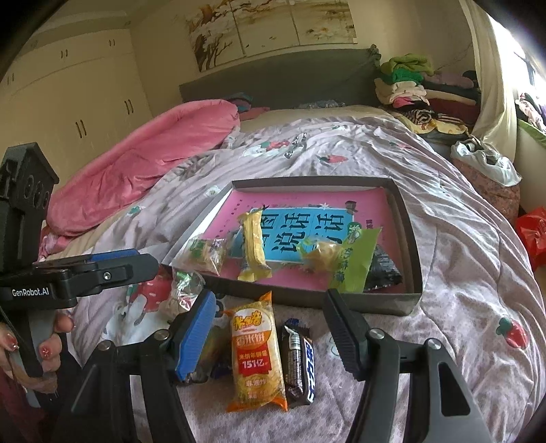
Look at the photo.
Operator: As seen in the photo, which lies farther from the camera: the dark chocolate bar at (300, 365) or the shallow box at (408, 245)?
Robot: shallow box
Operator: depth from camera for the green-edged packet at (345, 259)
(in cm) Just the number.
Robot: 19.6
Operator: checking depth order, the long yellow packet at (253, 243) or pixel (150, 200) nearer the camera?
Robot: long yellow packet at (253, 243)
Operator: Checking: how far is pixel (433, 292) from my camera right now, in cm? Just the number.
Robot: 17.3
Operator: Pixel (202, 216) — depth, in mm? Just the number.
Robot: 330
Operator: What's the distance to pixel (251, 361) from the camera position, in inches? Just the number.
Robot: 5.4
